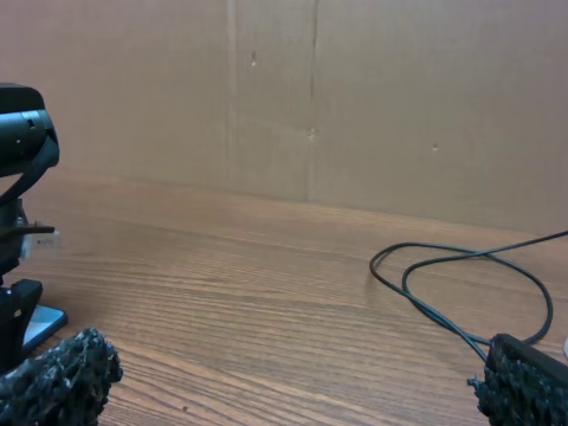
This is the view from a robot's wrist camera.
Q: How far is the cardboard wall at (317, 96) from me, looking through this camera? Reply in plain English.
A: Looks like 58.8 centimetres.
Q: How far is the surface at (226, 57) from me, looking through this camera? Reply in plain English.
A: Looks like 61.3 centimetres.
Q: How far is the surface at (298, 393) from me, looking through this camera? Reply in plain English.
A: Looks like 30.4 centimetres.
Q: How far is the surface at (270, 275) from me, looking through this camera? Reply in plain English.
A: Looks like 45.6 centimetres.
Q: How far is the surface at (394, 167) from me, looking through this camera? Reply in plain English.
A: Looks like 58.6 centimetres.
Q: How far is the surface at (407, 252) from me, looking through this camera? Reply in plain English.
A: Looks like 49.9 centimetres.
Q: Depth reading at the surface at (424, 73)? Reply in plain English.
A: Close to 52.7 centimetres.
